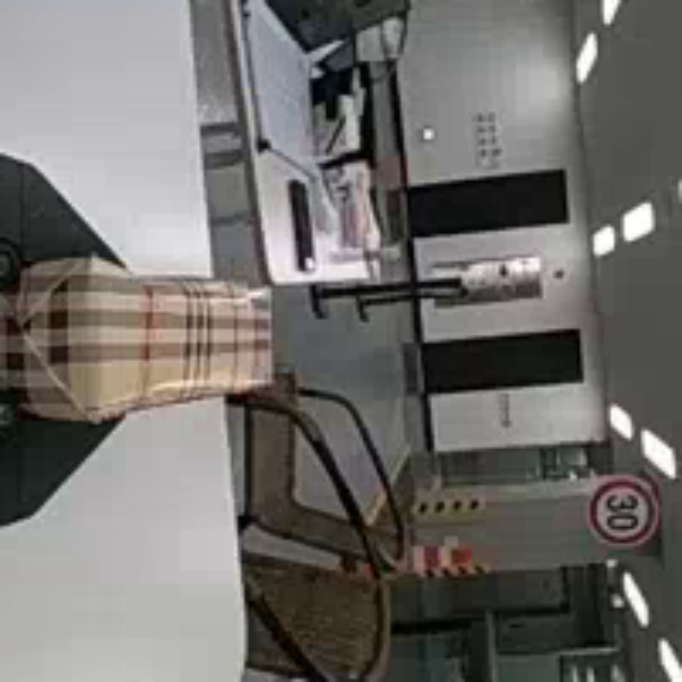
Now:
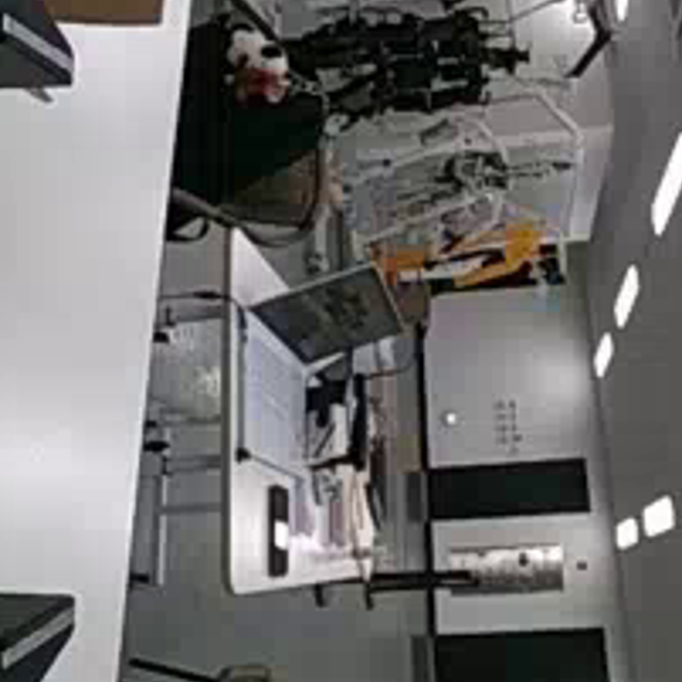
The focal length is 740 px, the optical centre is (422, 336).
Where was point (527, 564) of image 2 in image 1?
[507, 275]
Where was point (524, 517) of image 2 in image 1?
[503, 231]
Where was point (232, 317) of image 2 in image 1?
out of view
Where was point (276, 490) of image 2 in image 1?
[295, 185]
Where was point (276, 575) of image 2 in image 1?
[305, 270]
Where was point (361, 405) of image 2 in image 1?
[368, 97]
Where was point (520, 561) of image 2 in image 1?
[501, 272]
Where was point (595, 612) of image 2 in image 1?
[571, 316]
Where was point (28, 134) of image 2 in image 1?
out of view
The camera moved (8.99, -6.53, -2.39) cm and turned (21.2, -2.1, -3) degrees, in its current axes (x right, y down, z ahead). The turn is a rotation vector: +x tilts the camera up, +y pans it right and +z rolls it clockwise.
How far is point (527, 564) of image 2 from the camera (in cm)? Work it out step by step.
Match in image 1: (507, 275)
Lens distortion: small
Without the rotation = (507, 275) rotated by (-21.2, 2.1, 3) degrees = (535, 561)
Shift in x = 535 - 527 = 8 px, too small to triangulate
Depth ≈ 841.0 cm
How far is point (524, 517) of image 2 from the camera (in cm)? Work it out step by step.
Match in image 1: (503, 231)
Lens distortion: small
Without the rotation = (503, 231) rotated by (-21.2, 2.1, 3) degrees = (531, 514)
Shift in x = 531 - 524 = 7 px, too small to triangulate
Depth ≈ 845.6 cm
